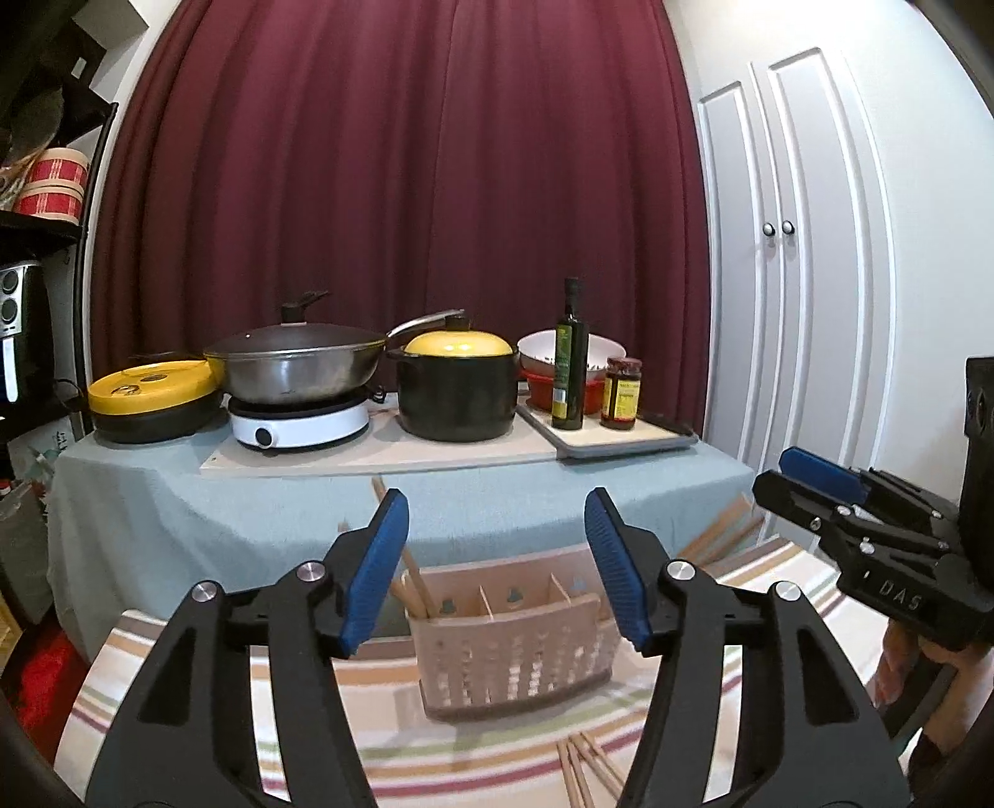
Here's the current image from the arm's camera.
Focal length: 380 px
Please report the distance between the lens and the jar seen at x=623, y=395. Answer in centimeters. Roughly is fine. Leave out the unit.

66

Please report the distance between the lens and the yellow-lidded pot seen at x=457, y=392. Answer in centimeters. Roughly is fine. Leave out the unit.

61

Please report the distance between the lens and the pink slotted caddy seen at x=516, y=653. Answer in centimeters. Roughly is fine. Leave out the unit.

24

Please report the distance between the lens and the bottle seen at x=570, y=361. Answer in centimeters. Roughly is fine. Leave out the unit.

64

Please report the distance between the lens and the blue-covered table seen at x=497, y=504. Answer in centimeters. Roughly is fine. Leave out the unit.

51

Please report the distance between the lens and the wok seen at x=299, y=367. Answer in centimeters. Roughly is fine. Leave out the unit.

48

